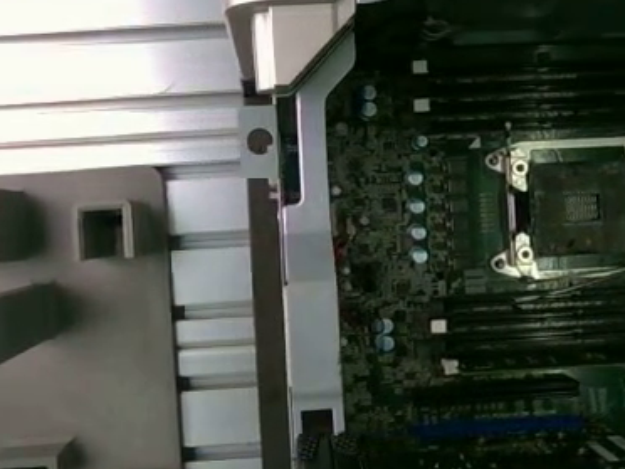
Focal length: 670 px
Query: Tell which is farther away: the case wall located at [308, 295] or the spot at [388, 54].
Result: That's the spot at [388, 54].
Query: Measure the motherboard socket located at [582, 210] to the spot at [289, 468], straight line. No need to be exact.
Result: 210 millimeters
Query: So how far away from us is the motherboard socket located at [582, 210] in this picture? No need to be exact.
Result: 365 millimeters or so.
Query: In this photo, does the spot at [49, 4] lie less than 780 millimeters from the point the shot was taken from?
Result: yes
